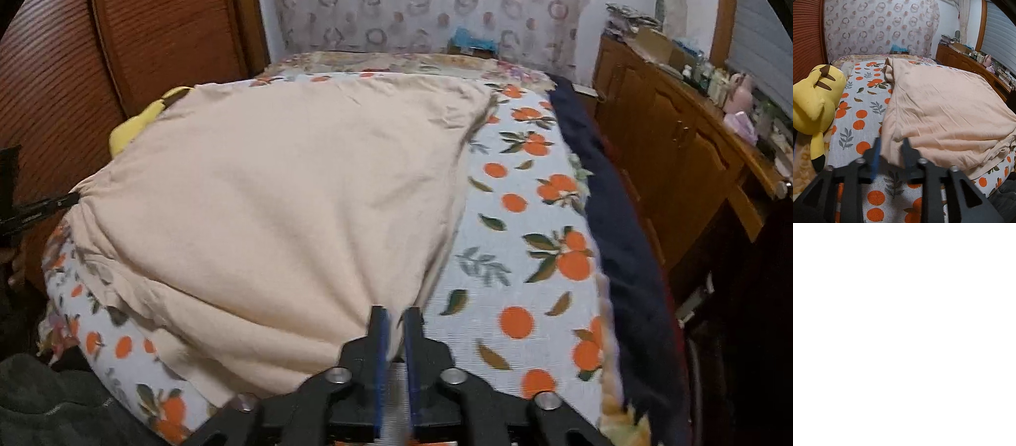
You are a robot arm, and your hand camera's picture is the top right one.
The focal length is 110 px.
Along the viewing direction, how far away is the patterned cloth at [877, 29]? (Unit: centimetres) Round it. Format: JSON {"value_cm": 141}
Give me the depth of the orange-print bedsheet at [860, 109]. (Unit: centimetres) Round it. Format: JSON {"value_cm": 18}
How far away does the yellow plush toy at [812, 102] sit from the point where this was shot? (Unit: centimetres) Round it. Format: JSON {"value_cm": 25}
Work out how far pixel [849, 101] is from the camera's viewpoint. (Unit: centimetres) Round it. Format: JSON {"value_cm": 19}
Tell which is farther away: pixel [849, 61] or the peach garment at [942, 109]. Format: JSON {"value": "pixel [849, 61]"}
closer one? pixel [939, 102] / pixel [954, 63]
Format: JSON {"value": "pixel [939, 102]"}
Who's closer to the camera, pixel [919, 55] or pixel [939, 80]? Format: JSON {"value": "pixel [939, 80]"}
